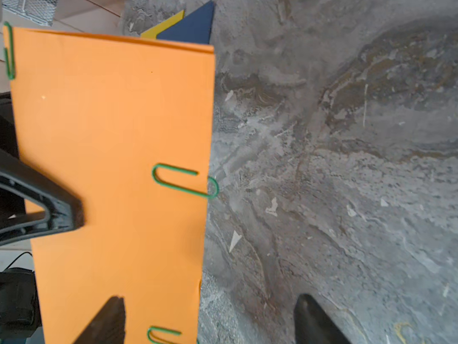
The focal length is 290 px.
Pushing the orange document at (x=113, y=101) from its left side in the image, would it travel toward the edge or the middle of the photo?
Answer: The middle.
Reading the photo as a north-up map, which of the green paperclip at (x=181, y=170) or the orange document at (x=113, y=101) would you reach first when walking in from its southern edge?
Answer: The green paperclip.
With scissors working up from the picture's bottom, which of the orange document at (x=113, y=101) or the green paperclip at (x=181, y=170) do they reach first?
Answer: The green paperclip.
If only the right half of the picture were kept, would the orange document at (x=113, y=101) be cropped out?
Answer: Yes.
